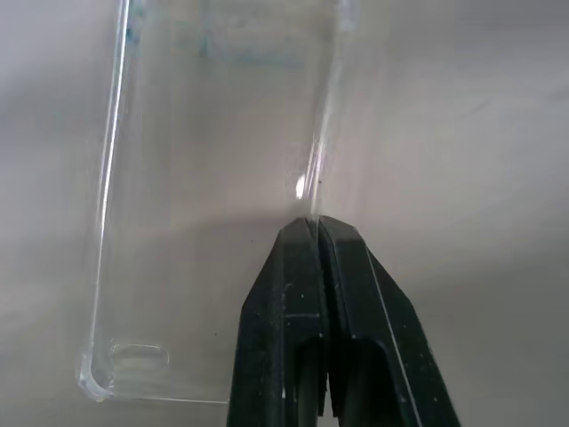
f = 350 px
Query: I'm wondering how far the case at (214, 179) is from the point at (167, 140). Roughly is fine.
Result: Around 2 cm.
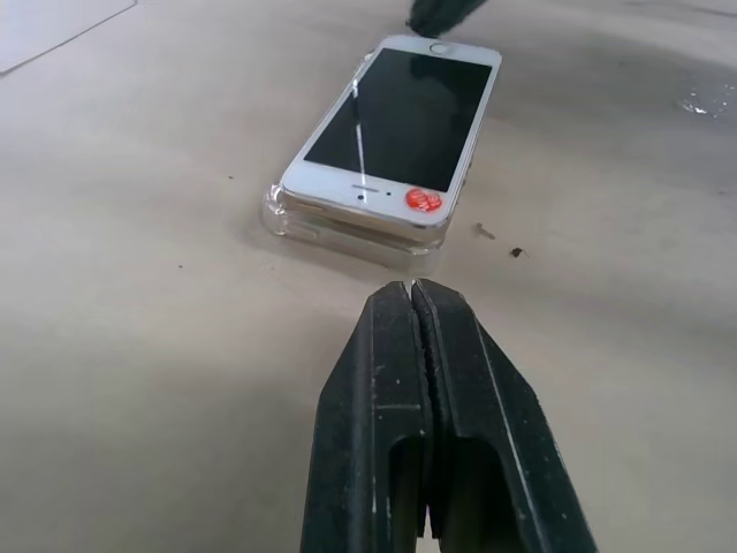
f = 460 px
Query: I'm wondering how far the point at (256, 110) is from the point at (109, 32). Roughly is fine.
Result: Around 10 cm.
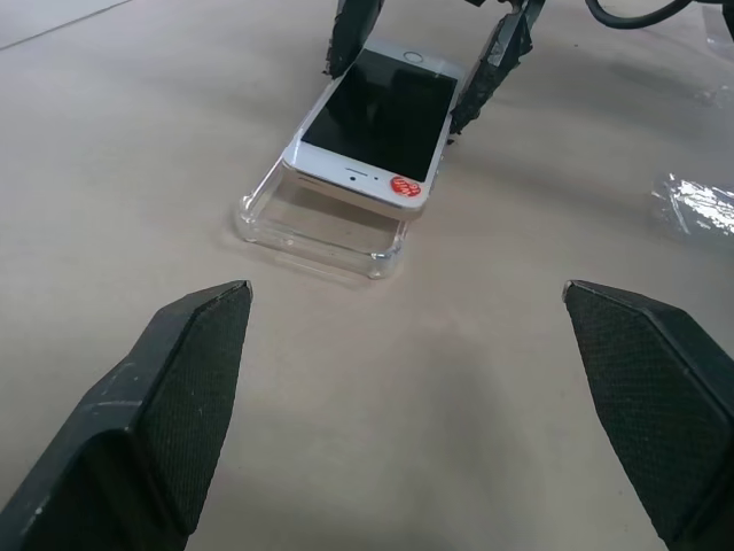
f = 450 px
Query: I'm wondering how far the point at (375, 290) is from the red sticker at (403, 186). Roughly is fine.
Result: Around 4 cm.
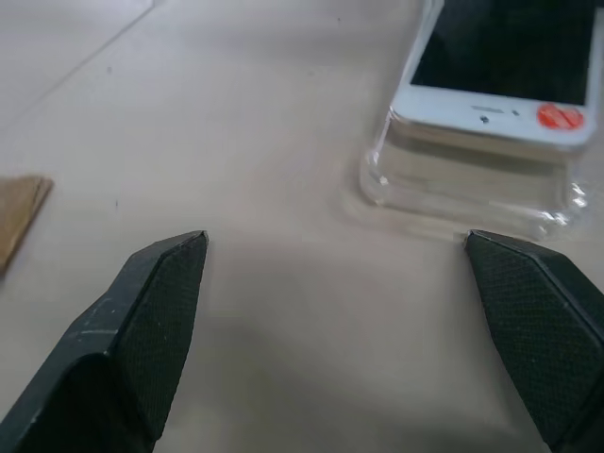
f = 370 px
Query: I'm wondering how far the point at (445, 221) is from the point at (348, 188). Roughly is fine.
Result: Around 3 cm.
